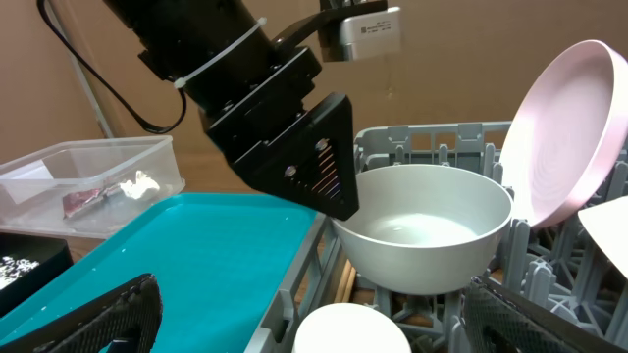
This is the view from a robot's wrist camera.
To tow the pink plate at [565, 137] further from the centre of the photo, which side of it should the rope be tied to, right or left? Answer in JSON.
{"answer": "right"}
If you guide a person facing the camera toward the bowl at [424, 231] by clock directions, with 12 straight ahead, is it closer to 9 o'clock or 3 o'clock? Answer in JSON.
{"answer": "9 o'clock"}
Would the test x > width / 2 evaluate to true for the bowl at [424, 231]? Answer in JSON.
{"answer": "yes"}
